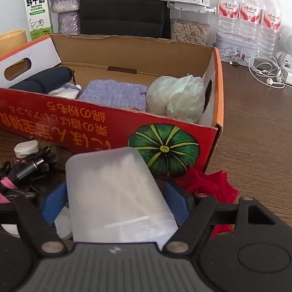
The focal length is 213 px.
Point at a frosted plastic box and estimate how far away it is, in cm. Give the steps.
Location: (116, 191)
Opposite edges: (69, 206), (162, 195)
Size in the image = √((162 − 69)² + (206 − 195)²) = 94 px
Actual size ≈ 5.4 cm
Depth = focal length × actual size ÷ size in the image = 213 × 5.4 ÷ 94 = 12.2 cm
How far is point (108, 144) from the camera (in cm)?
18.8
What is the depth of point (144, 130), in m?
0.161
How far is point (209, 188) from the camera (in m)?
0.140
